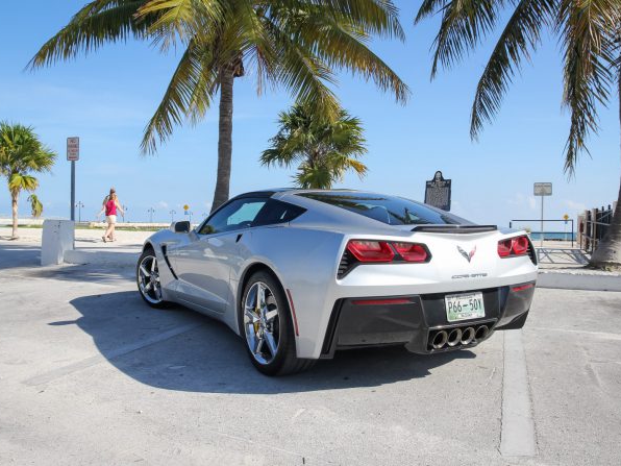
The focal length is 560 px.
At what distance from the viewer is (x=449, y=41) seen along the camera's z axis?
12550 mm

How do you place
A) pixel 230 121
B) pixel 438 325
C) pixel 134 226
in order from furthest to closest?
pixel 134 226, pixel 230 121, pixel 438 325

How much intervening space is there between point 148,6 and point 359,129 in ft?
47.0

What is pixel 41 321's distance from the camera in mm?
5732

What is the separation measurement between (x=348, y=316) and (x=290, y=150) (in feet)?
69.4

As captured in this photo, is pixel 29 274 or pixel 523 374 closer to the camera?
pixel 523 374

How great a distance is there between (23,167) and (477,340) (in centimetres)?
2131

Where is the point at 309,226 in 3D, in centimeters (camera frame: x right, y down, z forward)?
(0, -4, 388)

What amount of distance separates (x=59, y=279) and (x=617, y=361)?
26.3ft

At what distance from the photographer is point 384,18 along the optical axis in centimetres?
1260

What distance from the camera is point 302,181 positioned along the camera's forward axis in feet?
72.3

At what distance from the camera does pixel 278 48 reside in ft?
42.1

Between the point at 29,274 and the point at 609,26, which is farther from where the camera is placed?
the point at 29,274

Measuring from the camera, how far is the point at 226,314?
466cm

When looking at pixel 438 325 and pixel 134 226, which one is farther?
pixel 134 226

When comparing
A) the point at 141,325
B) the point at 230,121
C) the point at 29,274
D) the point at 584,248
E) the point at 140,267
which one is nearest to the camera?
the point at 141,325

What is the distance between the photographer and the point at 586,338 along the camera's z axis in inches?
210

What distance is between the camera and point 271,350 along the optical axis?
13.0ft

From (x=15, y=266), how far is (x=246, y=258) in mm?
8937

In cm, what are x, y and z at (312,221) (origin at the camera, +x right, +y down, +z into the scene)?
(1, -8, 397)

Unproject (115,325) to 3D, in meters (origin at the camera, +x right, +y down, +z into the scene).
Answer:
(-1.97, 0.93, 5.56)

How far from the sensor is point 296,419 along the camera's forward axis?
3.20m

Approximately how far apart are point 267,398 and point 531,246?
7.70 ft
